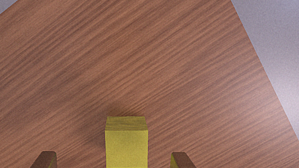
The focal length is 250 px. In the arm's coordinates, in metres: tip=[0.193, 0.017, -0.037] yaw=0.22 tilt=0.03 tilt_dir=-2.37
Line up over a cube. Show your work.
Cube: pixel (126, 142)
Where the gripper would land: (115, 145)
Gap right in the picture ≈ 0.009 m
Gap up in the picture ≈ 0.003 m
Picture right, in the arm's axes = (cos(yaw), sin(yaw)) = (cos(0.22), sin(0.22)) = (0.976, 0.218)
Picture up, in the arm's axes = (-sin(yaw), cos(yaw)) = (-0.218, 0.976)
Move = gap right · picture right + gap up · picture up = 0.009 · (0.976, 0.218) + 0.003 · (-0.218, 0.976) = (0.008, 0.005) m
New position = tip + move = (0.193, 0.017) + (0.008, 0.005) = (0.201, 0.022) m
Distance to move = √(0.008² + 0.005²) = 0.009 m
Lined up already (within 0.02 m)? 0.009 < 0.02, so yes
